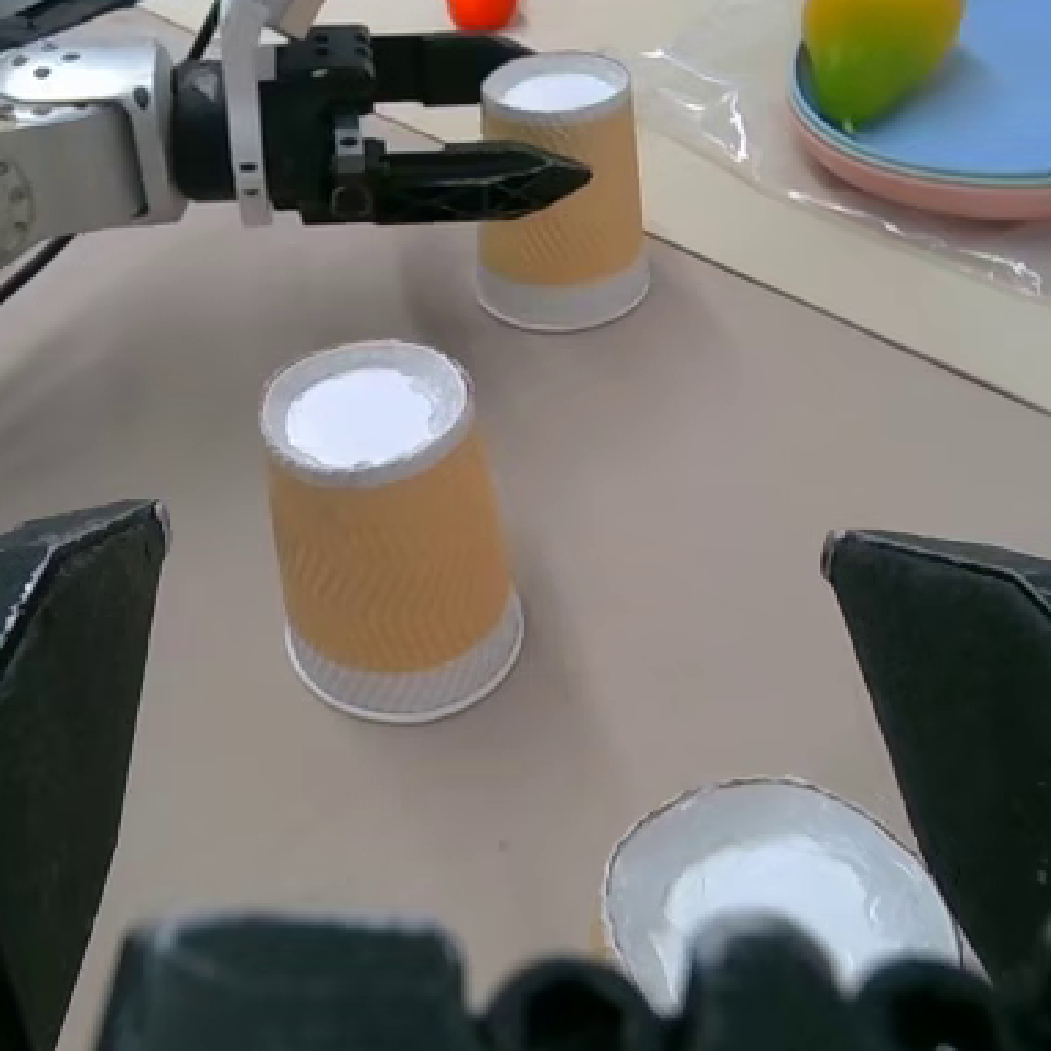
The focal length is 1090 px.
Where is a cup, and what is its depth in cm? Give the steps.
Position in the image: (407, 621)
Endpoints: (340, 347), (425, 719)
Size in the image = sqrt((425 - 340)^2 + (719 - 347)^2) = 382 px
Real size ≈ 10.3 cm
Distance from the camera = focal length * real size / size in the image = 1090 * 10.3 / 382 = 29.4 cm
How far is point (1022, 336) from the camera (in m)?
0.394
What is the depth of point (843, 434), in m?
0.368
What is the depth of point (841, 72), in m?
0.474
